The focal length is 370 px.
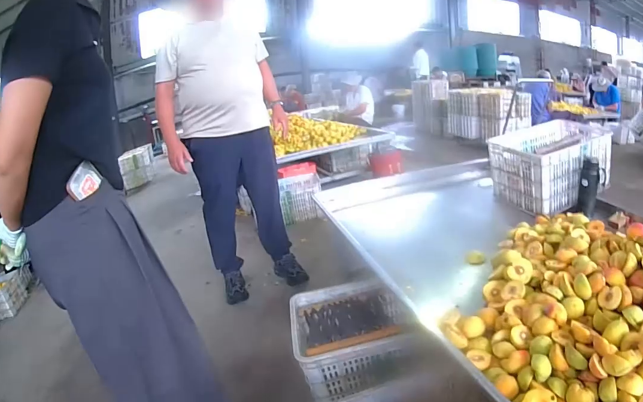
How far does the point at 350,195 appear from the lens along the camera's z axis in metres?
1.963

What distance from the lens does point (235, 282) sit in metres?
1.925

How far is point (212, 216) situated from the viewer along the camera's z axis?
5.782 feet

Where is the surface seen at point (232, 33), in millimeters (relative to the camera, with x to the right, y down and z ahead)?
(-444, -763, 1537)

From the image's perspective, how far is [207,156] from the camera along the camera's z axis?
165.9 centimetres

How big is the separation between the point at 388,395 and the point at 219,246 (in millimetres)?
1264

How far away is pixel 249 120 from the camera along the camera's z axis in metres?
1.664

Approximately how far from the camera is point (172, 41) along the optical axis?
145.0cm

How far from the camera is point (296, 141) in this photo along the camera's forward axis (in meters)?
3.496

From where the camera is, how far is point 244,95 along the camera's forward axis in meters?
1.628

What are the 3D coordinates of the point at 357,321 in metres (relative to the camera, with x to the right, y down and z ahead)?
(0.108, 0.388, 1.142)

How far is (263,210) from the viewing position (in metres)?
1.813

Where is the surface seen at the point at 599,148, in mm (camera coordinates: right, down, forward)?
(1233, -295, 1318)
